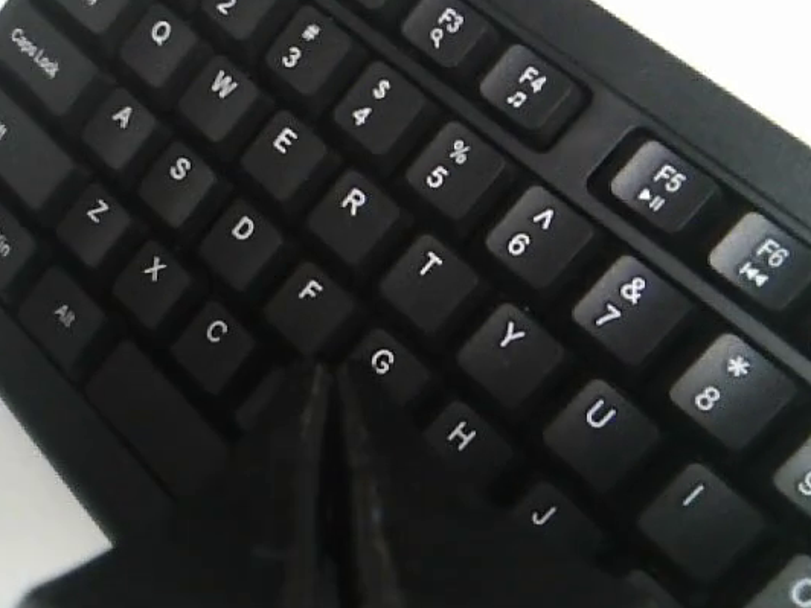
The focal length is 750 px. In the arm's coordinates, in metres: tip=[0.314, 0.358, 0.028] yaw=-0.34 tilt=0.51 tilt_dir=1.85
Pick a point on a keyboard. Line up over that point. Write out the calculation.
Keyboard: at (240, 145)
Spot straight below the gripper: (363, 432)
Gap right in the image ≈ -0.028 m
Gap up in the image ≈ 0.056 m
Image right, in the arm's axes = (cos(yaw), sin(yaw)) = (cos(-0.34), sin(-0.34)) = (0.943, -0.333)
Image up, in the arm's axes = (-sin(yaw), cos(yaw)) = (0.333, 0.943)
Move = gap right × image right + gap up × image up = -0.028 × (0.943, -0.333) + 0.056 × (0.333, 0.943) = (-0.008, 0.062) m
Target = tip + move = (0.314, 0.358) + (-0.008, 0.062) = (0.306, 0.420) m
Distance to move = √((-0.008)² + 0.062²) = 0.063 m
Lined up before moving (within 0.02 m)? 0.063 ≥ 0.02, so no
